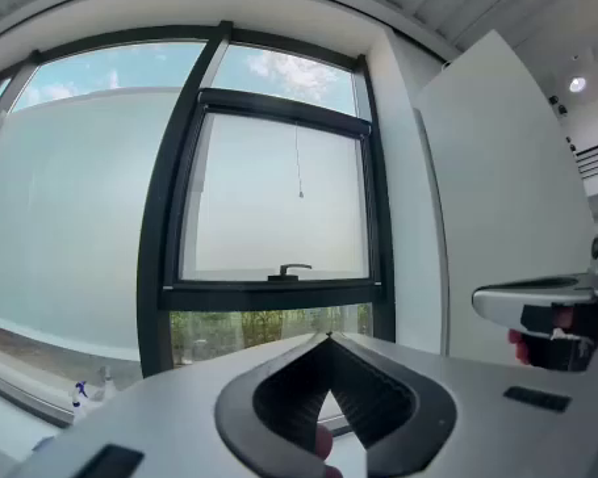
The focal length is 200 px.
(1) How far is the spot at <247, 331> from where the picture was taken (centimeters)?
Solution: ~74.5 centimeters
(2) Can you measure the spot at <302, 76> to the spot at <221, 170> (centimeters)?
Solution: ~80.9 centimeters
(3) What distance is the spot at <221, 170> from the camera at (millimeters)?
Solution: ~803 millimeters
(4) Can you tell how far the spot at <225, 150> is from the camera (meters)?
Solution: ~0.820 meters
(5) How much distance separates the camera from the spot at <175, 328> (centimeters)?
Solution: ~67.7 centimeters
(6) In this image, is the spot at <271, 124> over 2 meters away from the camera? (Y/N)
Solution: N
